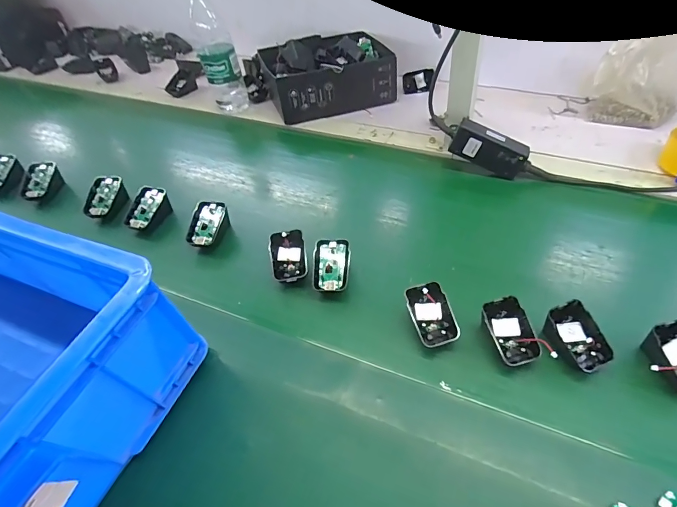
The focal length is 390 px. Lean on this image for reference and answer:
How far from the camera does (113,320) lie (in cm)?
30.9

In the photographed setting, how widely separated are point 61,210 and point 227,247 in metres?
0.357

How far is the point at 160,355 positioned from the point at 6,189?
0.596 m

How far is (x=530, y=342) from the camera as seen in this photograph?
0.388 meters

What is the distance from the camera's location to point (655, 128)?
657 millimetres

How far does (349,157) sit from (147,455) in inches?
20.51

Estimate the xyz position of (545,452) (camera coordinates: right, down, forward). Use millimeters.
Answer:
(183, 175, 328)

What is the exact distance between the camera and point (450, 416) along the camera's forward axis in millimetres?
360

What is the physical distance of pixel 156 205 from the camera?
61.9 centimetres

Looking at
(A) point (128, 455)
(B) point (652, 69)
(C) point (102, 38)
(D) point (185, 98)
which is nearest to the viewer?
(A) point (128, 455)

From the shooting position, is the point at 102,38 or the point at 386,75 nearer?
the point at 386,75

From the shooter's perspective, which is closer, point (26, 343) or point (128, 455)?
point (128, 455)

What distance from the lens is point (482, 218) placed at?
71.1cm

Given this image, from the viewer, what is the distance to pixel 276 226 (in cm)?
59.6

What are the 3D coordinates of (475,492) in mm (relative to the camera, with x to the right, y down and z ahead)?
(117, 202, 321)

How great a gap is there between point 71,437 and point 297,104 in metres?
0.623

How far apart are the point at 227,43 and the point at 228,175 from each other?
0.273m

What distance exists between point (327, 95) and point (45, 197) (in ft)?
1.697

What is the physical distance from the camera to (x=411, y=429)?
14.17 inches

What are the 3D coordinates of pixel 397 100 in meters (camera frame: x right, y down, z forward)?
(0.126, -0.323, 0.815)

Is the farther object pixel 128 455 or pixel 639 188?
pixel 639 188

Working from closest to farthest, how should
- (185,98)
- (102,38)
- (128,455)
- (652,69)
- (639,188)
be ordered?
(128,455)
(639,188)
(652,69)
(185,98)
(102,38)

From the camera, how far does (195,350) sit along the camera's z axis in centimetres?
42.1
